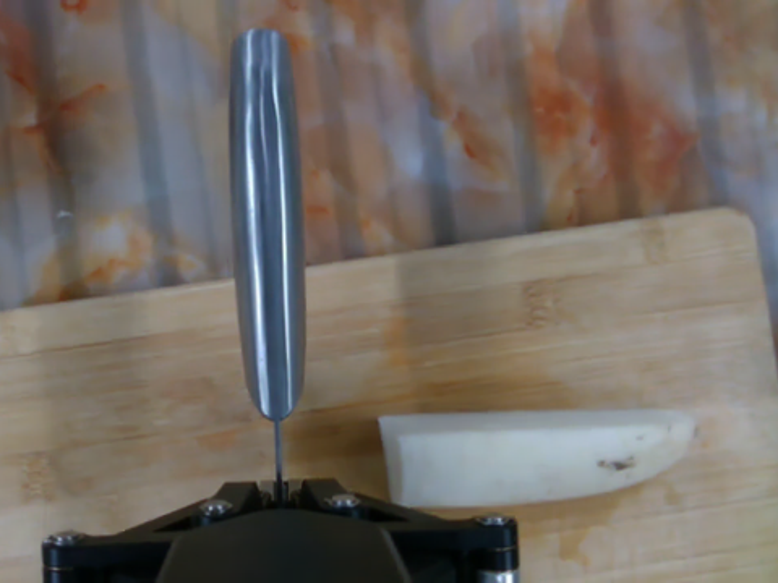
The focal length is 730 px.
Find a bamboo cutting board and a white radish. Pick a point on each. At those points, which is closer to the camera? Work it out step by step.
Bamboo cutting board: at (595, 316), depth ≈ 30.0 cm
White radish: at (527, 455), depth ≈ 26.6 cm
Depths: 26.6 < 30.0
Closer to the camera: white radish
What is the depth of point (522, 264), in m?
0.300
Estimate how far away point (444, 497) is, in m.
0.267
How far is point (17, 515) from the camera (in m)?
0.295
